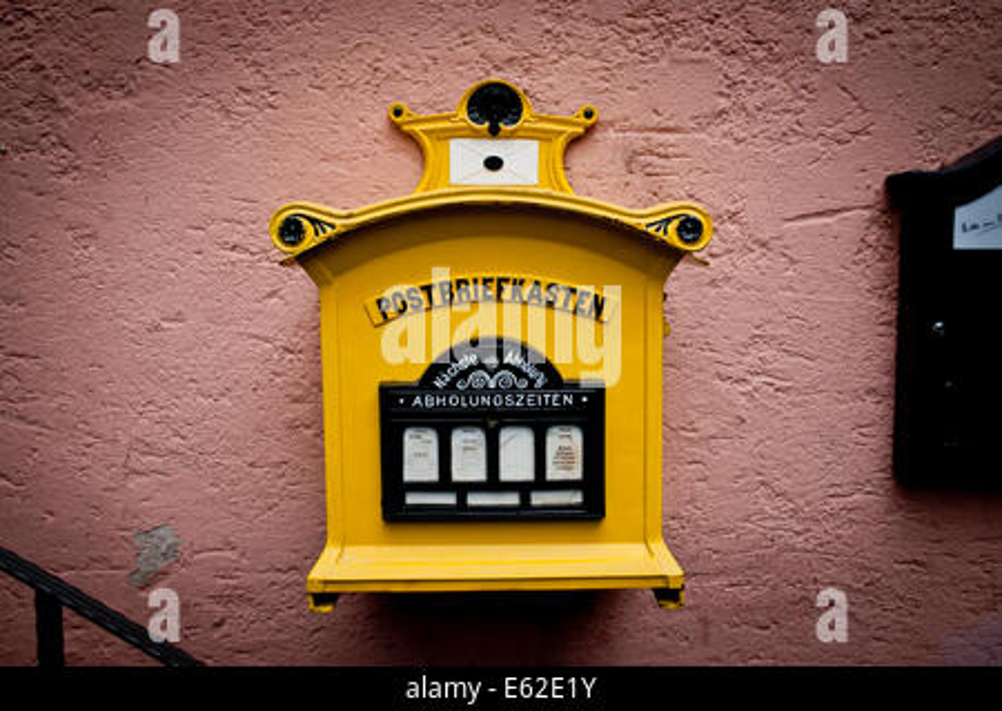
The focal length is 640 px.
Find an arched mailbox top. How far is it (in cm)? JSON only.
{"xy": [493, 177], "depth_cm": 82.6}
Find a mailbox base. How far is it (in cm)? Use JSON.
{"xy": [495, 569], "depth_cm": 66.7}
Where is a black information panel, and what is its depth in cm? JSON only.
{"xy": [493, 440], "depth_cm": 67.2}
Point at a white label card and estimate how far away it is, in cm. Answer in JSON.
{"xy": [493, 161], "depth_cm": 82.7}
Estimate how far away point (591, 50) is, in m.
0.855
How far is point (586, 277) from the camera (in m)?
0.678
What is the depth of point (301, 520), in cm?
87.7
